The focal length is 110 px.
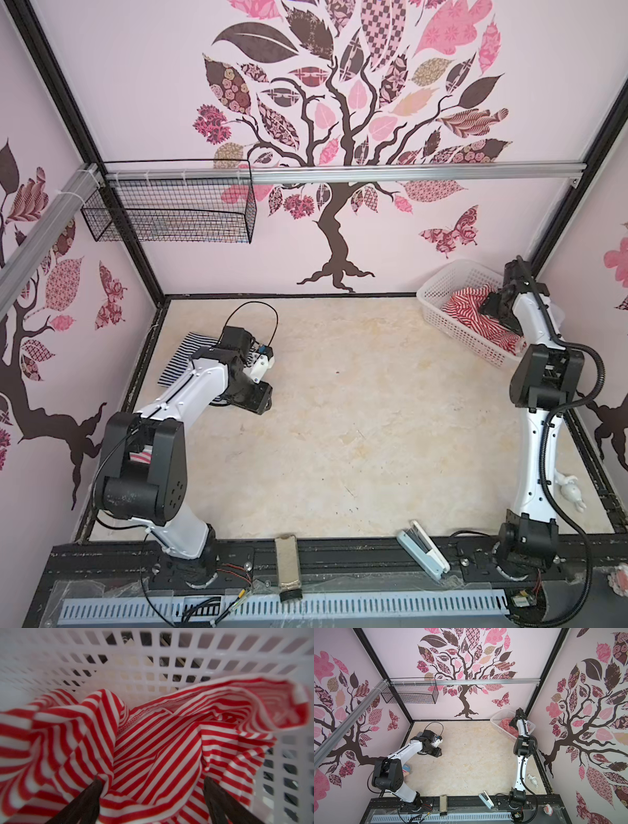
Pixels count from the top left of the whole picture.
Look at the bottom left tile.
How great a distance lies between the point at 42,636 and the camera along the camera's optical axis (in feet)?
0.25

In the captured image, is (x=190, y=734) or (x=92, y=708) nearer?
(x=92, y=708)

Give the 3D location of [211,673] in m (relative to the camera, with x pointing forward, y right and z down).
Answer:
(0.078, 0.042, -0.032)

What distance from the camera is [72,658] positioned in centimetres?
9.0

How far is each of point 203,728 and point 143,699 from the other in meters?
0.07

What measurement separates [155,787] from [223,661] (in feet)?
0.35

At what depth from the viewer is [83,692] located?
12.6 centimetres

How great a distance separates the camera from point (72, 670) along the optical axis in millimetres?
106

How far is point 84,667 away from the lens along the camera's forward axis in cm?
9.8

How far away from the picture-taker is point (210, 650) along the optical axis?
0.06m

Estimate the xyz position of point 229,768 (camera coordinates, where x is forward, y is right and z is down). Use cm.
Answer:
(9.7, 6.8, 3.9)

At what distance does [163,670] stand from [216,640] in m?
0.04

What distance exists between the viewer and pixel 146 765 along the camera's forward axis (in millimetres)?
119

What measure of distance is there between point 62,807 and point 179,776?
10.0 centimetres

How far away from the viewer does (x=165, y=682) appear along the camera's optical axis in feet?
0.32

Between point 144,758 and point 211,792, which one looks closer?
point 211,792

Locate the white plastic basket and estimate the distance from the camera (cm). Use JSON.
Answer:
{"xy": [42, 657], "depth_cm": 9.3}

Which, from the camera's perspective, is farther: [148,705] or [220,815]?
[148,705]
